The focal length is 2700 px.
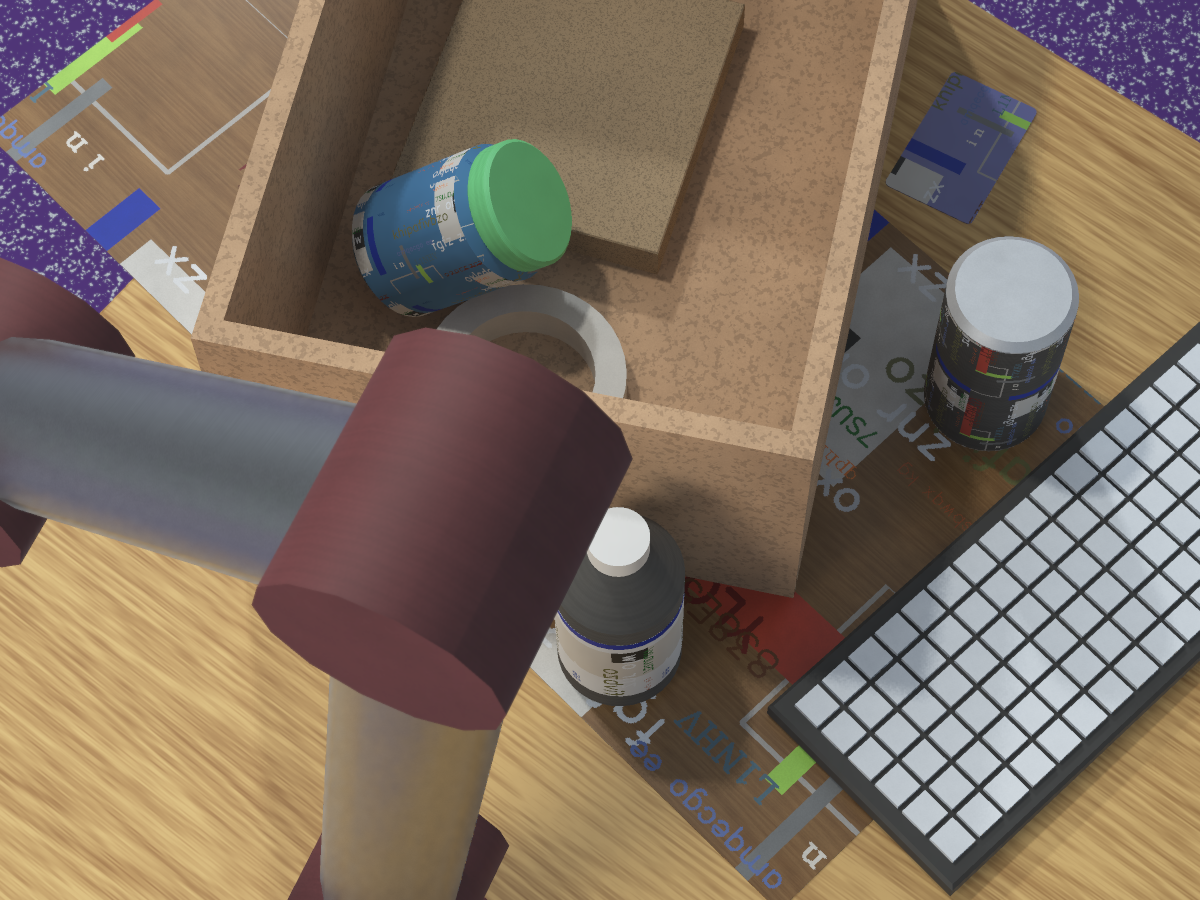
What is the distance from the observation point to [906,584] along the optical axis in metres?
1.393

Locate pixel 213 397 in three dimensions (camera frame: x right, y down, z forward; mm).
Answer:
(-117, -16, 815)

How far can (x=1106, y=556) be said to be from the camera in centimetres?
139.3

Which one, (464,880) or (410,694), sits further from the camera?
(464,880)

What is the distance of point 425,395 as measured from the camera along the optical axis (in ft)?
2.387

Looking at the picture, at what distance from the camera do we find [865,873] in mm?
1342

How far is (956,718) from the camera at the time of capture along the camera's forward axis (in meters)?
1.360

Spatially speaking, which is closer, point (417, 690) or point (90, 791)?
point (417, 690)

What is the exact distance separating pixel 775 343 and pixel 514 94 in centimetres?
20.4

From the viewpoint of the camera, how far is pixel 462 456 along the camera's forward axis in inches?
28.24

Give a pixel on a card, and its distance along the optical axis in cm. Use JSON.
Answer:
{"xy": [961, 147], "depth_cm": 151.8}

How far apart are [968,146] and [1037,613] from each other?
0.290 m

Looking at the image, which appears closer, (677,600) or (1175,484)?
(677,600)

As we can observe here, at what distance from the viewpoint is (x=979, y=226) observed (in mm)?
1497

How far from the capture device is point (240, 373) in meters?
1.304

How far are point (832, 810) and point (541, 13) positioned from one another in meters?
0.485

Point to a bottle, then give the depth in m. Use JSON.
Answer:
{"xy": [623, 612], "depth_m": 1.282}

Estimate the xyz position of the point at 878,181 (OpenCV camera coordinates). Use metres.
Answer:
(0.152, -0.146, 1.472)

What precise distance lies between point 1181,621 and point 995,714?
11.0cm
